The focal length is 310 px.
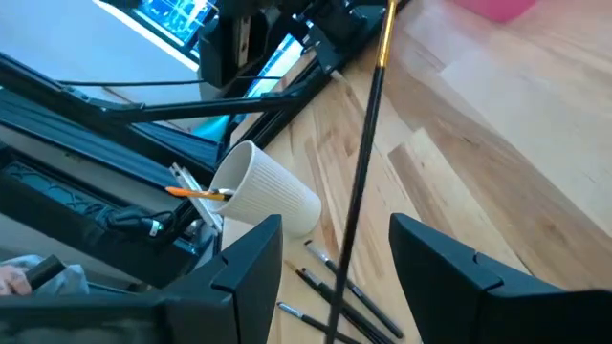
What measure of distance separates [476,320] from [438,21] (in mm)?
385

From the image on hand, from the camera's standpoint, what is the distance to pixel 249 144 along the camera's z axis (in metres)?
0.325

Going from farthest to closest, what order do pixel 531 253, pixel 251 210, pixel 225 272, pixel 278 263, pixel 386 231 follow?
pixel 251 210 > pixel 386 231 > pixel 531 253 > pixel 278 263 > pixel 225 272

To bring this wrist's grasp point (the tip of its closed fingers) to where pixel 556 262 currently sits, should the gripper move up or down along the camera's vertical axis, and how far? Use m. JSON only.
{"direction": "down", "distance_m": 0.034}

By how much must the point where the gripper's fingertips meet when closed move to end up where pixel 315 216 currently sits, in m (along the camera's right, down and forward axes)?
(-0.007, 0.031, 0.242)

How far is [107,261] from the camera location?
2.408 m

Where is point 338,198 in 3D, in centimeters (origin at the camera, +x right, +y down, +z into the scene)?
(2.9, 2.9, 34.7)

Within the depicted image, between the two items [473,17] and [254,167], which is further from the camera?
[473,17]

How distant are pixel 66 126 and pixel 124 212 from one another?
84.11 inches

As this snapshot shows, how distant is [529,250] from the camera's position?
0.190 meters

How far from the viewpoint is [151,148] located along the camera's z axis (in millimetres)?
527

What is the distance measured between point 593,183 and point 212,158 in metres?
3.176

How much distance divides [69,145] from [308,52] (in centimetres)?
231.8

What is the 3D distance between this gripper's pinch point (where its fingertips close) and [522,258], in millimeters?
149

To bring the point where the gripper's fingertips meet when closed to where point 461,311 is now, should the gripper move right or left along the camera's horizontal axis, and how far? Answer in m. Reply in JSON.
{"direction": "right", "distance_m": 0.021}

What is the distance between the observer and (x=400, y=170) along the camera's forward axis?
0.980 feet

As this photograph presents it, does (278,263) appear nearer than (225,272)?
No

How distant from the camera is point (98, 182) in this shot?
2399 mm

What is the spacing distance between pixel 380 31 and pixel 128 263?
2.739m

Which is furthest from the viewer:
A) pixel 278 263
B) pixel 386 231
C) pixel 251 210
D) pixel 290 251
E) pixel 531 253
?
pixel 290 251

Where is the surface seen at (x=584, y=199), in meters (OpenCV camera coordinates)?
(0.161, 0.016, 0.182)

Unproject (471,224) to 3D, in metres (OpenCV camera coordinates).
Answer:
(0.115, 0.038, 0.223)

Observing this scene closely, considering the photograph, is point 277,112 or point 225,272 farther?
point 277,112

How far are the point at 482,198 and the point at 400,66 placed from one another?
8.30 inches

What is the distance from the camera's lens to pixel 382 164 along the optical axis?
320 millimetres

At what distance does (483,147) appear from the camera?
245mm

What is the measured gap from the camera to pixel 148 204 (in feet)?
8.572
